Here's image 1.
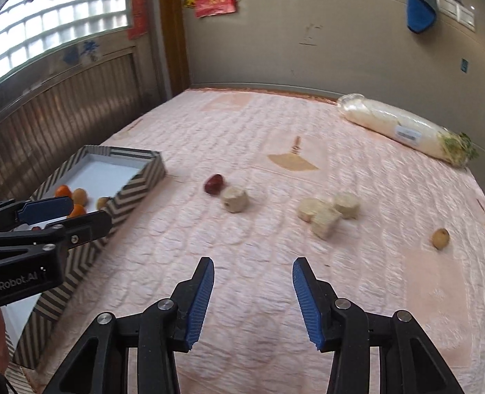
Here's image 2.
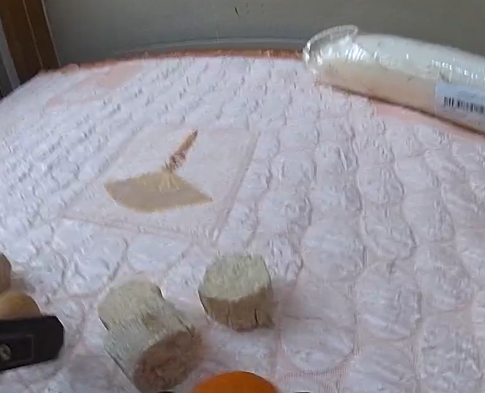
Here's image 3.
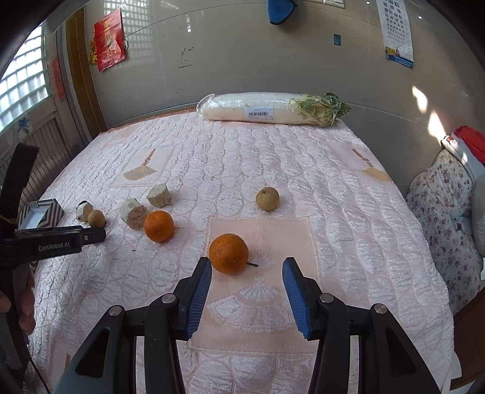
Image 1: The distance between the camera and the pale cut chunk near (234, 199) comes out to 22.0 cm.
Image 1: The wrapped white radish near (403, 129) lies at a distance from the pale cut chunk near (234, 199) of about 35.3 cm.
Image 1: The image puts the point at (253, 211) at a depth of 22.8 cm.
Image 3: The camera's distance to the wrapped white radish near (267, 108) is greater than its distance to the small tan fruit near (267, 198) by 14.1 cm.
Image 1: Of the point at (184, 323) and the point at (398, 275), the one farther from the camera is the point at (398, 275).
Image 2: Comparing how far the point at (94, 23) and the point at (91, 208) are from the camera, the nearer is the point at (91, 208).
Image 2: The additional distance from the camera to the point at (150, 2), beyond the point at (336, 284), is 47.7 cm.
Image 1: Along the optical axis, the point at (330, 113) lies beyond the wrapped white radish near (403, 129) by 12.7 cm.
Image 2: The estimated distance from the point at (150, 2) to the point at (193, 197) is 57.7 cm.
